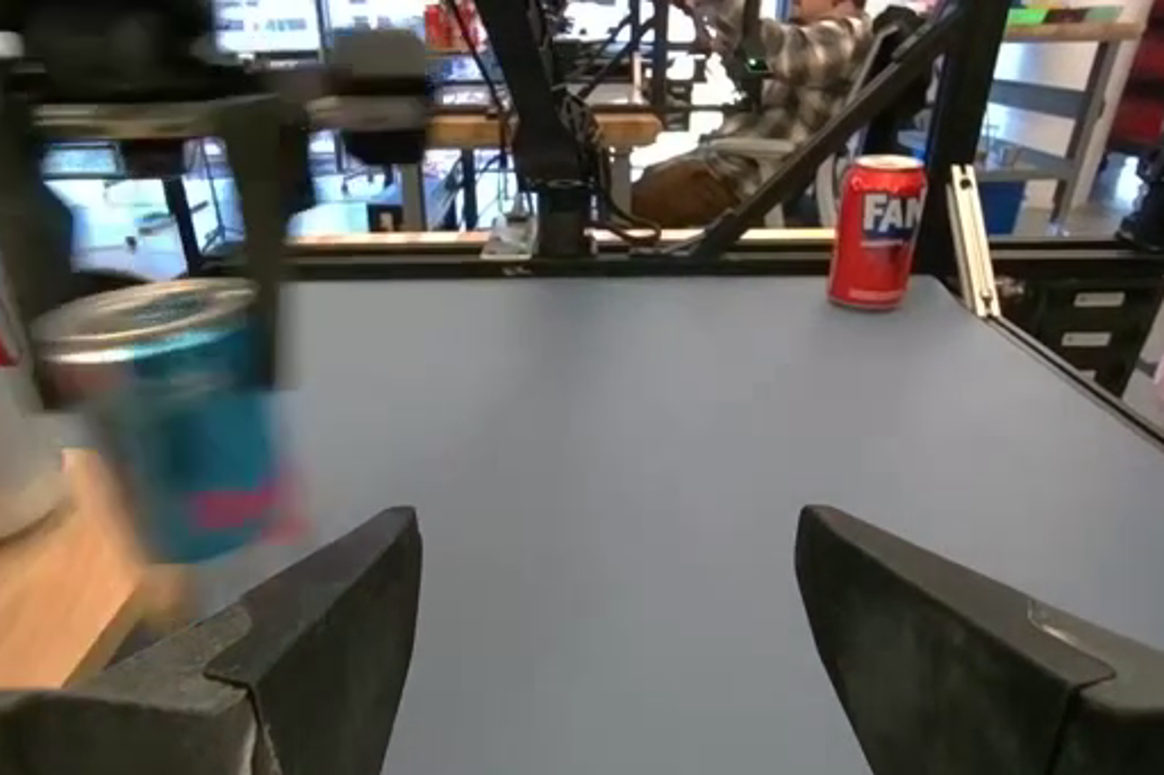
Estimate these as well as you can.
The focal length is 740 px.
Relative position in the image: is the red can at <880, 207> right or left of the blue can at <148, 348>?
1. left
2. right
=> 2.
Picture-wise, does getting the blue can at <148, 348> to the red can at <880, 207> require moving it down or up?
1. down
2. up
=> 2.
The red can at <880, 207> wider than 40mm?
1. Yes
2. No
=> 1.
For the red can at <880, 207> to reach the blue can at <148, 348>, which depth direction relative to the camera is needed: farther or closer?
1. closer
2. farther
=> 1.
